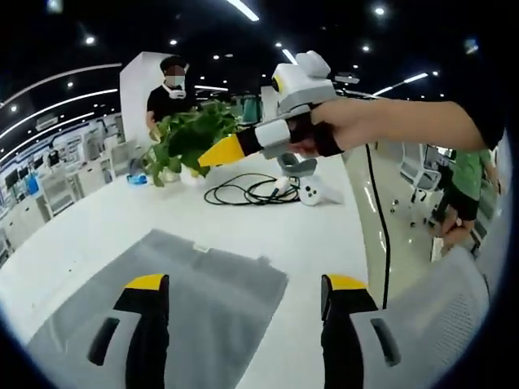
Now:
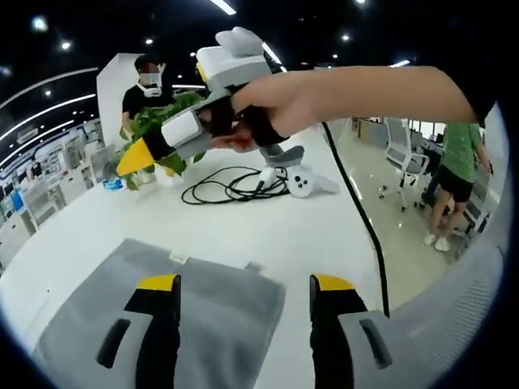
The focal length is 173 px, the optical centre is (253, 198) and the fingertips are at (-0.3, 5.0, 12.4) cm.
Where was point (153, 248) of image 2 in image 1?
[179, 238]
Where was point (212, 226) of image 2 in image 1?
[231, 224]
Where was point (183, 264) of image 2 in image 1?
[205, 253]
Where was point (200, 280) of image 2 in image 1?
[218, 267]
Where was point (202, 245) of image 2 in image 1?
[221, 239]
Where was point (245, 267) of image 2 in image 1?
[257, 259]
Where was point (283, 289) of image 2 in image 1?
[285, 278]
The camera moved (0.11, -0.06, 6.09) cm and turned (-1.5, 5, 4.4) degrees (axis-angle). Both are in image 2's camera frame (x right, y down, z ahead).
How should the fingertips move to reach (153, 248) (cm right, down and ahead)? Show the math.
Same point in image 1: (179, 238)
Lens distortion: too large to triangulate
Depth by eye ≈ 28.6 cm
Right of the camera ≈ -19.3 cm
Down from the camera ≈ 9.7 cm
Offset = (right, down, depth) − fingertips = (-19.3, 9.7, 28.6) − (-0.3, 5.0, 12.4) = (-19.0, 4.7, 16.2) cm
Would the fingertips close on that exact spot? no
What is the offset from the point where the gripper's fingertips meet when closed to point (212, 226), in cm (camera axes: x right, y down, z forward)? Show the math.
Same point in image 1: (231, 224)
Lens distortion: small
Without the rotation = (231, 224) rotated by (1.5, -5, -4.4) degrees = (217, 222)
Parallax in x = 217 − 212 = 5 px, too small to triangulate
Depth by eye ≈ 34.5 cm
Right of the camera ≈ -8.4 cm
Down from the camera ≈ 5.7 cm
Offset = (right, down, depth) − fingertips = (-8.4, 5.7, 34.5) − (-0.3, 5.0, 12.4) = (-8.1, 0.7, 22.1) cm
Would the fingertips close on that exact spot? no
